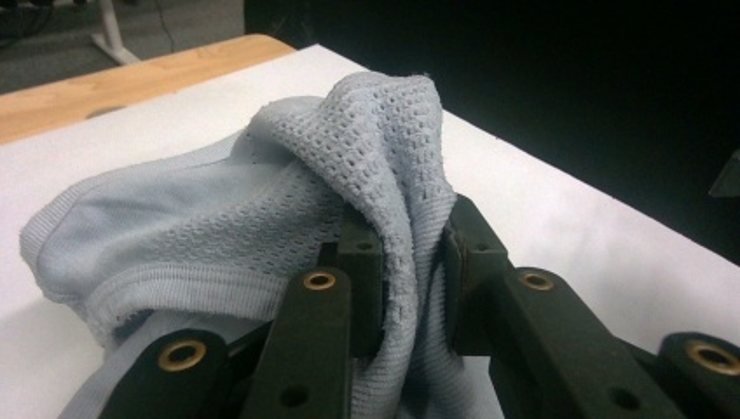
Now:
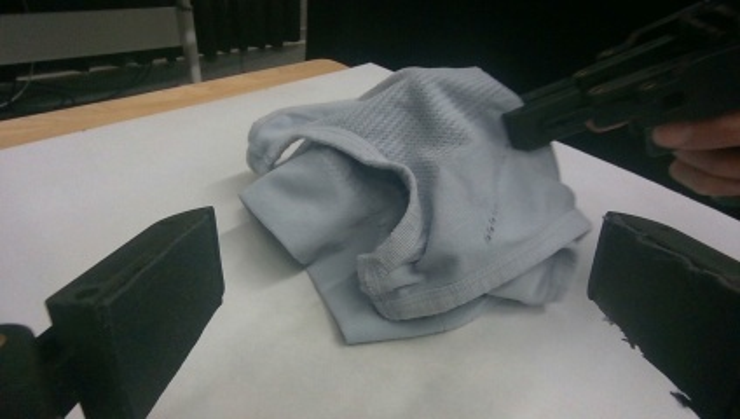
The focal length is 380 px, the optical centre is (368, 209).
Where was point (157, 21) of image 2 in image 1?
out of view
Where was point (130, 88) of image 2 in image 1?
[25, 37]
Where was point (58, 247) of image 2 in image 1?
out of view
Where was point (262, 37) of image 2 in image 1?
out of view
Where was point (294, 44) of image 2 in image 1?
out of view
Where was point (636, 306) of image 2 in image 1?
on the gripper
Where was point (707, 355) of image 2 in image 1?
on the gripper
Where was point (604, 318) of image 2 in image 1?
out of view
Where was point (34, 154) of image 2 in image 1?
out of view
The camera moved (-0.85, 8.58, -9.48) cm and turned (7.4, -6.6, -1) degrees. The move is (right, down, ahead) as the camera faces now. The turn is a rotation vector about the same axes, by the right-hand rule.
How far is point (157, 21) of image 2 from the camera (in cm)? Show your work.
Same point in image 1: out of view, so can't triangulate
Depth ≈ 147.7 cm
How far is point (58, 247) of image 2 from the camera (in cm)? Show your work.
Same point in image 1: out of view, so can't triangulate
Depth ≈ 23.3 cm
